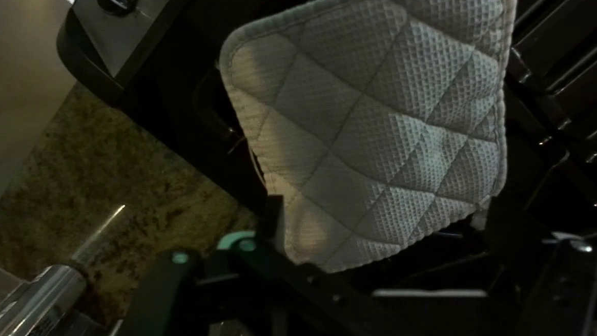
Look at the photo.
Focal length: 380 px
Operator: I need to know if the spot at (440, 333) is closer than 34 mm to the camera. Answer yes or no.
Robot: no
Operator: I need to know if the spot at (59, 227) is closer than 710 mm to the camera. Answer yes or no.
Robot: yes
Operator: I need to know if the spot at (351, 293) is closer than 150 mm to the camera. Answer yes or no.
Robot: yes
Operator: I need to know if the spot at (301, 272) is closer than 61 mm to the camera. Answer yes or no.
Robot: no
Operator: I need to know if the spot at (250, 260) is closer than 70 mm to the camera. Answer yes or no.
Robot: no
